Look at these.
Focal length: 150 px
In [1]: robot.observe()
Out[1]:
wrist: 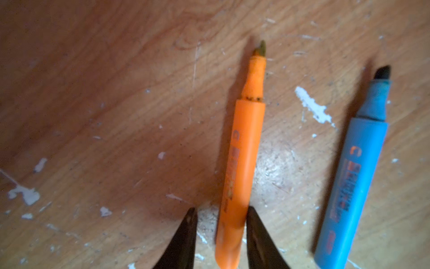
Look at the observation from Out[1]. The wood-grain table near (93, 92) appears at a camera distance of 8.0 centimetres.
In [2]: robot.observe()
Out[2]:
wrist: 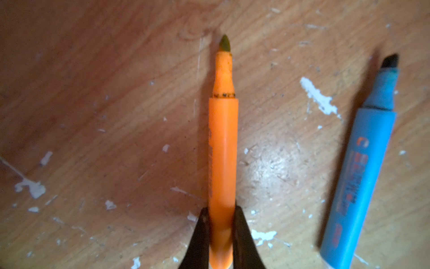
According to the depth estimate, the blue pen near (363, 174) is 8.2 centimetres from the camera.
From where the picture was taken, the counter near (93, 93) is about 8.0 centimetres away.
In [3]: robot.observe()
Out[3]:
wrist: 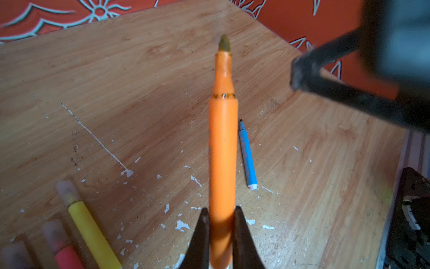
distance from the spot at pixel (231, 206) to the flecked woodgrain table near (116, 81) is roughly 32.9 centimetres
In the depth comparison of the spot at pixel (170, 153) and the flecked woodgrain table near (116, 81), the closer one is the spot at pixel (170, 153).
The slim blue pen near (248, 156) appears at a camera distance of 26.0 centimetres.
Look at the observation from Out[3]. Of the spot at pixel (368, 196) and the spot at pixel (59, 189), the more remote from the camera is the spot at pixel (368, 196).
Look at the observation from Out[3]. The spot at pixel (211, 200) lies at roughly 8.0 centimetres from the camera.
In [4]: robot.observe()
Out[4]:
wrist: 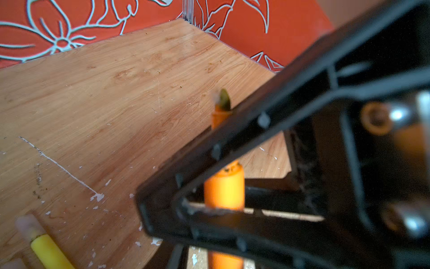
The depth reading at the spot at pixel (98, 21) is 43.3 centimetres.
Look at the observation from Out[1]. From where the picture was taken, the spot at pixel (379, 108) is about 7.8 centimetres away.
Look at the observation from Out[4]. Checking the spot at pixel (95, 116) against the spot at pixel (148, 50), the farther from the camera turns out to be the spot at pixel (148, 50).
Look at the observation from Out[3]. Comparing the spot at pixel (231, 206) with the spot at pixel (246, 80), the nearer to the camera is the spot at pixel (231, 206).
